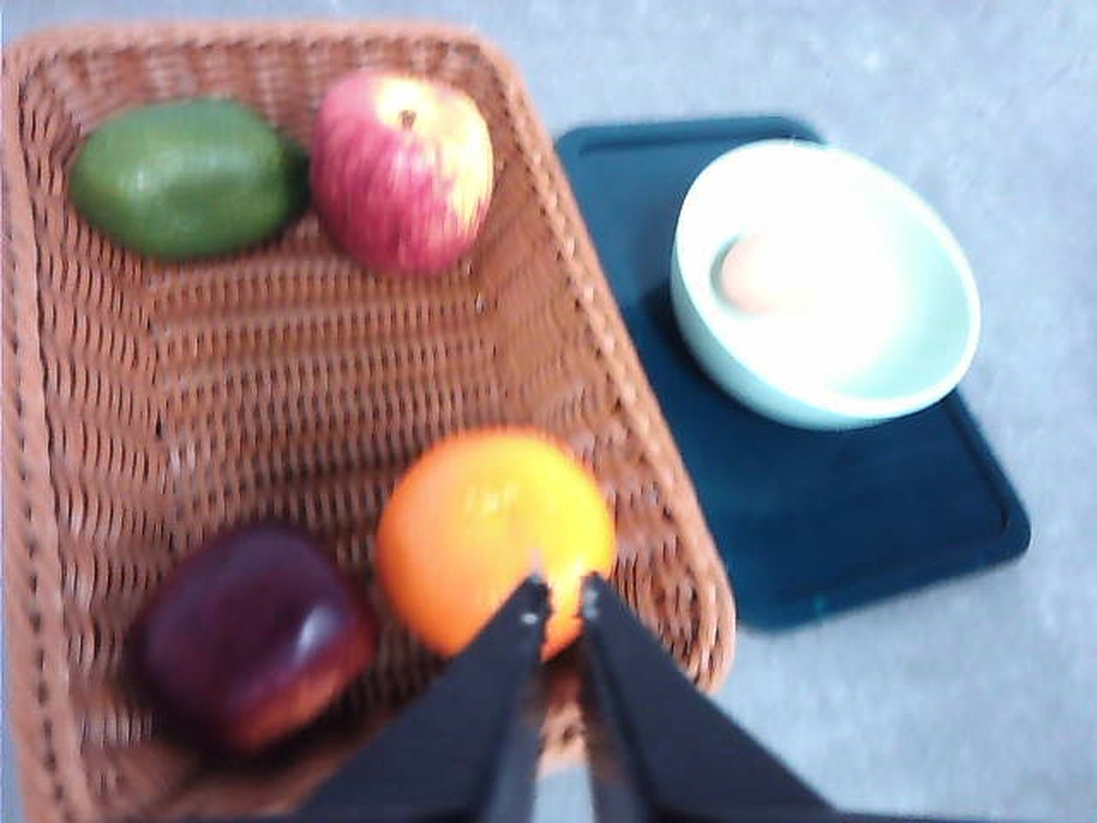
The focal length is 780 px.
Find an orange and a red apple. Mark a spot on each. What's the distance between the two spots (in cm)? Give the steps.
Orange: pixel (497, 506), depth: about 24.0 cm
Red apple: pixel (401, 172), depth: about 28.1 cm
Offset in the image plane: about 12.2 cm
Depth offset = 28.1 - 24.0 = 4.1 cm
Total distance = sqrt(offset in the image plane^2 + depth offset^2) = sqrt(12.2^2 + 4.1^2) = 12.9 cm
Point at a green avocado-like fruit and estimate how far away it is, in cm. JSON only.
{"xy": [192, 179], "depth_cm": 27.8}
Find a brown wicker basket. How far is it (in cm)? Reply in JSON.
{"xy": [184, 402], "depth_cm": 29.2}
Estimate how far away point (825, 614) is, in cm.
31.8
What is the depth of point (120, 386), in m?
0.272
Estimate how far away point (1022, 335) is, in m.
0.431
